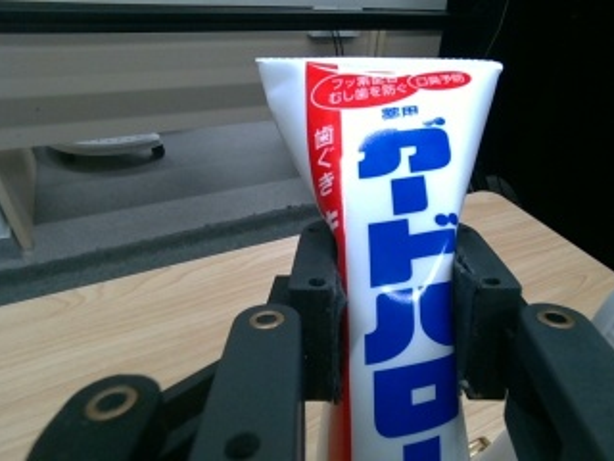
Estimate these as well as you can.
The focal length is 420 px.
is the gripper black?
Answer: yes, it's black
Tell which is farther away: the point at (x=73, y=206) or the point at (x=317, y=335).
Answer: The point at (x=73, y=206).
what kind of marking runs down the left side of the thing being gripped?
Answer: there's a red stripe with white japanese writing on it.
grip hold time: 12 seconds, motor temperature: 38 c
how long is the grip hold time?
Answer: the grip hold time is 12 seconds.
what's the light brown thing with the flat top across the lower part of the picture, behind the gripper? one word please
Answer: table
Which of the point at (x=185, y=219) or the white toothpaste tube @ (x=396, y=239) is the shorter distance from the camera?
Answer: The white toothpaste tube @ (x=396, y=239).
